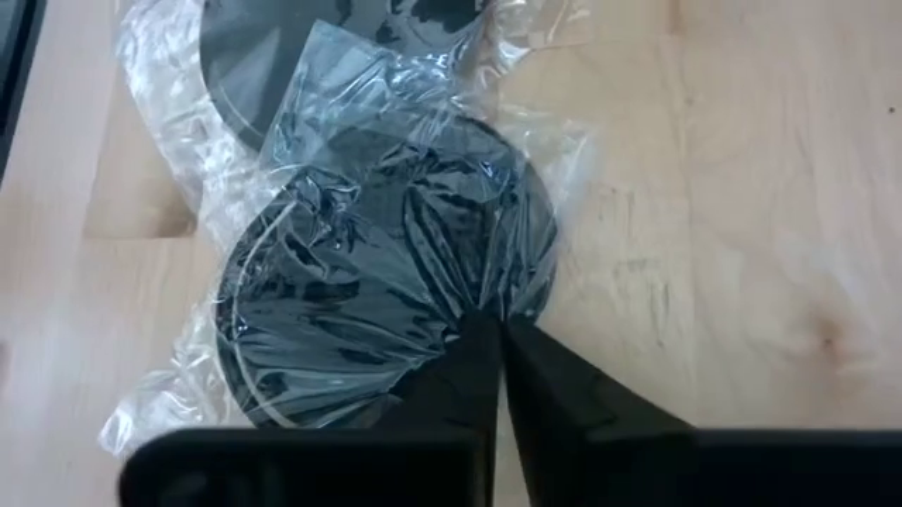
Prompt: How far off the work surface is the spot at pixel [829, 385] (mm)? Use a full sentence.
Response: The spot at pixel [829, 385] is 0 millimetres above the work surface.

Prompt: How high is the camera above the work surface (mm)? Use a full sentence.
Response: The camera is 98 millimetres above the work surface.

